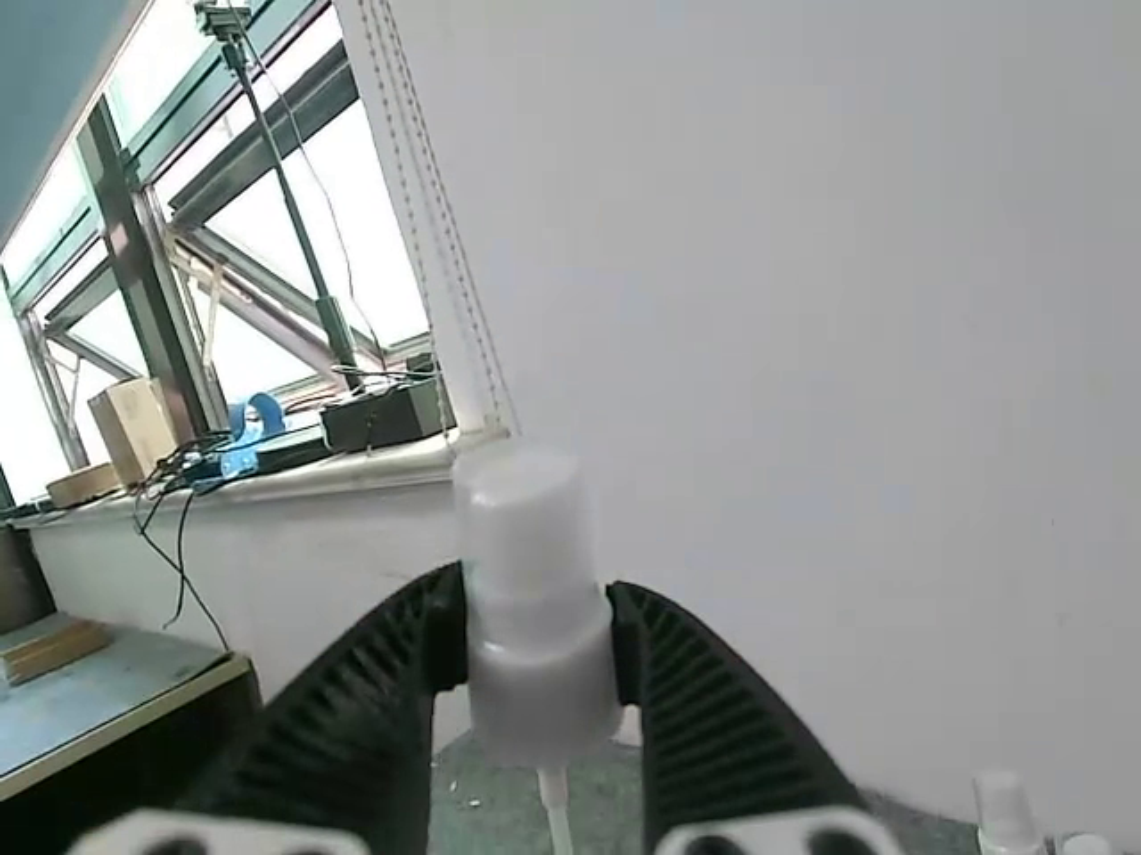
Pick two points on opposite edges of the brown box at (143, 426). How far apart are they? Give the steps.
Physical size: about 12.7 cm
Edge pixels: (103, 443), (168, 417)
Size in pixels = sqrt((168 - 103)^2 + (443 - 417)^2) = 70 px
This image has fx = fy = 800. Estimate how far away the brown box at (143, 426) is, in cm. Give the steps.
Distance from the camera = focal length * physical size / size in pixels = 800 * 12.7 / 70 = 145.1 cm
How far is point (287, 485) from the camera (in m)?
0.987
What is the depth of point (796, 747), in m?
0.091
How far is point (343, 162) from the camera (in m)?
1.075
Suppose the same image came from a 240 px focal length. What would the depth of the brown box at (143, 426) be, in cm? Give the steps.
Distance from the camera = focal length * physical size / size in pixels = 240 * 12.7 / 70 = 43.5 cm
